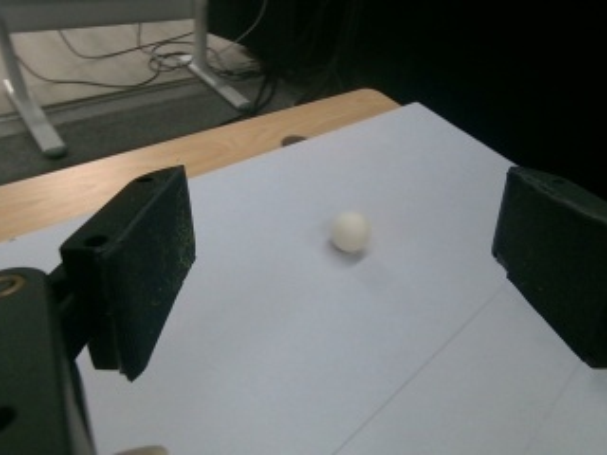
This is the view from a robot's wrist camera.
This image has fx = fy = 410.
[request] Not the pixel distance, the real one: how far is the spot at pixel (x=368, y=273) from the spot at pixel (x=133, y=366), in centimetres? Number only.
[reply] 33
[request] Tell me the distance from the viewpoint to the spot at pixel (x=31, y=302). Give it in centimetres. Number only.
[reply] 6
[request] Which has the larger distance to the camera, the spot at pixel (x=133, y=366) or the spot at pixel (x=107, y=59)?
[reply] spot at pixel (x=107, y=59)
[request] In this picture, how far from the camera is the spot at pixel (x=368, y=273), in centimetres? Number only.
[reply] 40
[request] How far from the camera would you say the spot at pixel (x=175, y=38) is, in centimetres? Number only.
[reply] 236
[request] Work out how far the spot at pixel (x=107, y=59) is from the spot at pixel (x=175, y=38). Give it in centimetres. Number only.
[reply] 45
